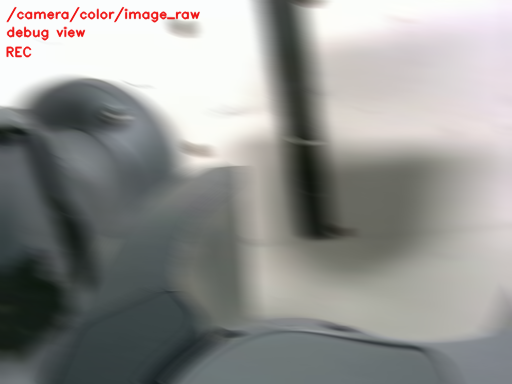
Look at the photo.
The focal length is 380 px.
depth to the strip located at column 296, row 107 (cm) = 21
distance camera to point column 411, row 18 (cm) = 18
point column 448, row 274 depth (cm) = 25
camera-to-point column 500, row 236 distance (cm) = 23
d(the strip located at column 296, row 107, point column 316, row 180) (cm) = 5
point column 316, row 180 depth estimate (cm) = 23
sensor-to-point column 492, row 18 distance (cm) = 18
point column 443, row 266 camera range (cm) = 25
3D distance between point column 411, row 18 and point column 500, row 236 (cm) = 14
